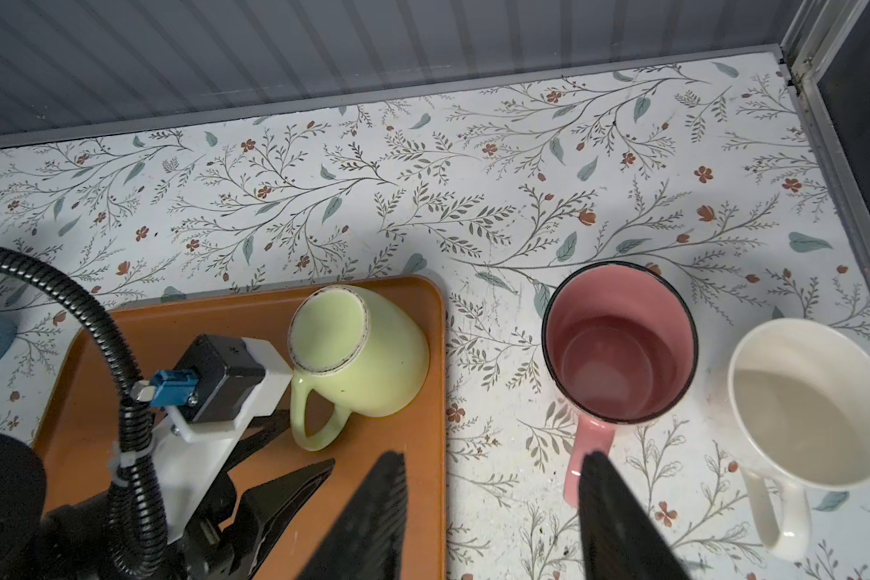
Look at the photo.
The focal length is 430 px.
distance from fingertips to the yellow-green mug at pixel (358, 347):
21 cm.
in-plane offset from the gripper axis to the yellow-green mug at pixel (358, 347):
Left 9 cm, down 10 cm.
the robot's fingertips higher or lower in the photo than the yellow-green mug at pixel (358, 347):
Lower.
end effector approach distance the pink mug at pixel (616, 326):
22 cm.
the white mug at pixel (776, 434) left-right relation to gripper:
Right.
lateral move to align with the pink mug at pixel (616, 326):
Right 9 cm.
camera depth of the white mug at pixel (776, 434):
31 cm.
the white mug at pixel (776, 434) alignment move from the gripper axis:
Right 20 cm, down 17 cm.
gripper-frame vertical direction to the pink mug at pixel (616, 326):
Down.
